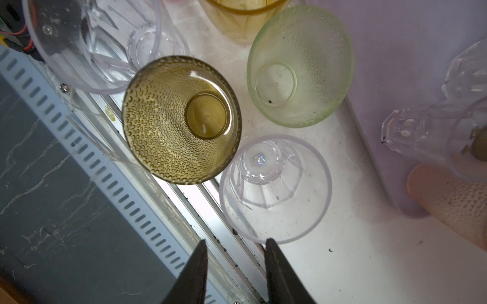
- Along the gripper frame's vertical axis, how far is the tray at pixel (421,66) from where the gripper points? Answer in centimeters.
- up: 8.3 centimeters
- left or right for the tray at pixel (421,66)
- right
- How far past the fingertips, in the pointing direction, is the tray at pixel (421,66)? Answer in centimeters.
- 14.5 centimeters
